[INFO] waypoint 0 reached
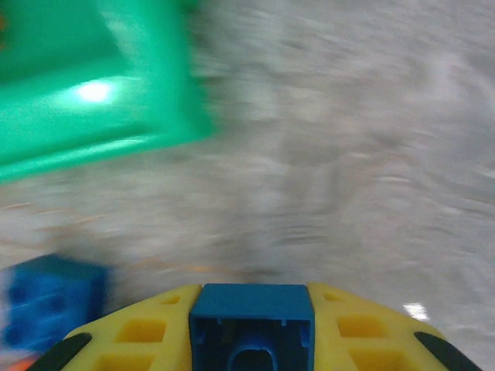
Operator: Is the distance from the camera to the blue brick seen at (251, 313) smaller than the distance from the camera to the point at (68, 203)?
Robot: yep
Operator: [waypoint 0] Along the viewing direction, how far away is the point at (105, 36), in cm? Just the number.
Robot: 11.6
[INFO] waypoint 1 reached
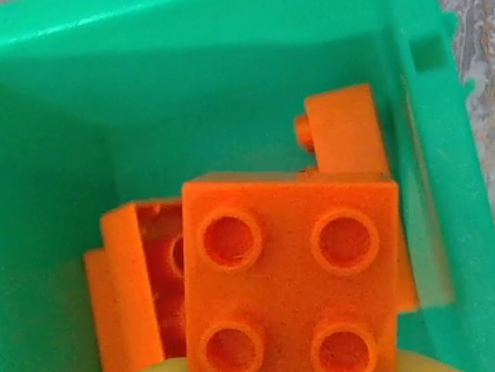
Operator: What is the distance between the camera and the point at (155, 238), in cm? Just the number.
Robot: 14.2
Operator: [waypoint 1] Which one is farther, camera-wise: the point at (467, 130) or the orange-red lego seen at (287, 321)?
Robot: point at (467, 130)
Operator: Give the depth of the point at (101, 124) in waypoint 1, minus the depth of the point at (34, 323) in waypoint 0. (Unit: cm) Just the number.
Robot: 7.5
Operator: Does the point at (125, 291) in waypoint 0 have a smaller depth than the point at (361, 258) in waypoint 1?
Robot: nope
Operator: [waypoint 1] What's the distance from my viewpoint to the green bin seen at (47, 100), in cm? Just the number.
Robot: 15.6
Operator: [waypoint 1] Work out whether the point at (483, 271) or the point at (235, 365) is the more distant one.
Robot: point at (483, 271)
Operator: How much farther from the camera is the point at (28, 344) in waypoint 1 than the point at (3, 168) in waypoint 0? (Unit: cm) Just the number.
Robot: 4.3
